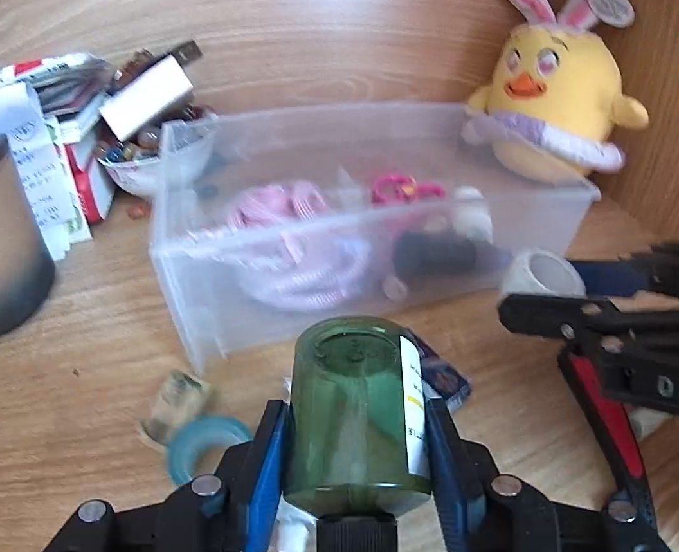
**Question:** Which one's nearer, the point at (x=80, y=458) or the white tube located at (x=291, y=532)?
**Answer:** Pretty sure it's the white tube located at (x=291, y=532).

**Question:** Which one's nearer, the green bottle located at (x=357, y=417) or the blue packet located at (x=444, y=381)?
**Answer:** Pretty sure it's the green bottle.

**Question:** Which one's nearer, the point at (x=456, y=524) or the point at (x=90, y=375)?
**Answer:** Pretty sure it's the point at (x=456, y=524).

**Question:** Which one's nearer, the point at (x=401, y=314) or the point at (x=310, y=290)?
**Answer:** Pretty sure it's the point at (x=310, y=290).

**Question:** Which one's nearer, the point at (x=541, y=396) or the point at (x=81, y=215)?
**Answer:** Pretty sure it's the point at (x=541, y=396).

